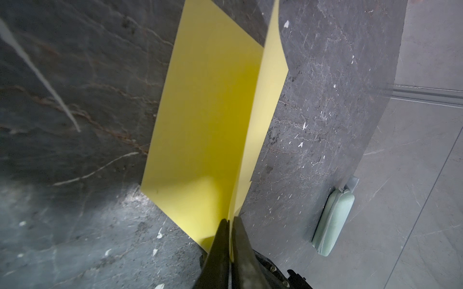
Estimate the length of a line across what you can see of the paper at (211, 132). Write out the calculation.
Actual size ≈ 14.1 cm
Edge pixels: (186, 233), (238, 26)
Size in the image = √((238 − 186)² + (233 − 26)²) = 213 px
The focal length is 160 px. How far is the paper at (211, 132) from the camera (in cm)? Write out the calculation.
Distance from the camera = focal length × actual size / size in the image = 160 × 14.1 / 213 = 10.6 cm
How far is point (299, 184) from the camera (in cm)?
25.1
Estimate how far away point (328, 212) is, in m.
0.411
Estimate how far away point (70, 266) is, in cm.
8.1
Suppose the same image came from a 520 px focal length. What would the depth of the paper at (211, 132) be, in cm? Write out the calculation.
Distance from the camera = focal length × actual size / size in the image = 520 × 14.1 / 213 = 34.4 cm
